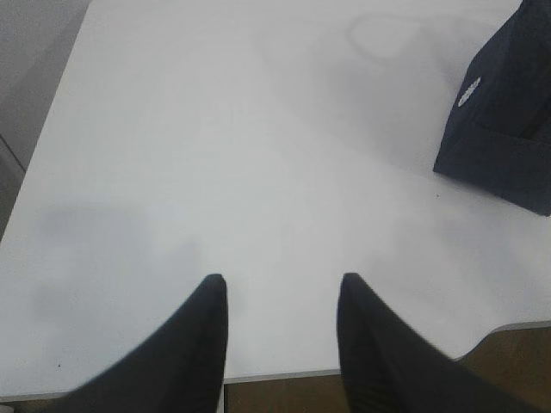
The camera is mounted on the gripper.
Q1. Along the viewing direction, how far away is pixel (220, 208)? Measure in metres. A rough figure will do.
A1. It's 0.43 m away.

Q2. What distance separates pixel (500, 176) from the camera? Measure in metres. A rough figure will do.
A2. I'd estimate 0.42 m.

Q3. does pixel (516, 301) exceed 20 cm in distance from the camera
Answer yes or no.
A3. yes

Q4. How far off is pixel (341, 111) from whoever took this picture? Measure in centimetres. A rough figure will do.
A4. Around 52 cm.

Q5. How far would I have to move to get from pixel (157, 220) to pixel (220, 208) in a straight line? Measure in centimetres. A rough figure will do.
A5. They're about 6 cm apart.

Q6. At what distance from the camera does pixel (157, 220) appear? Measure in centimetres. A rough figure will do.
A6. It's 42 cm away.

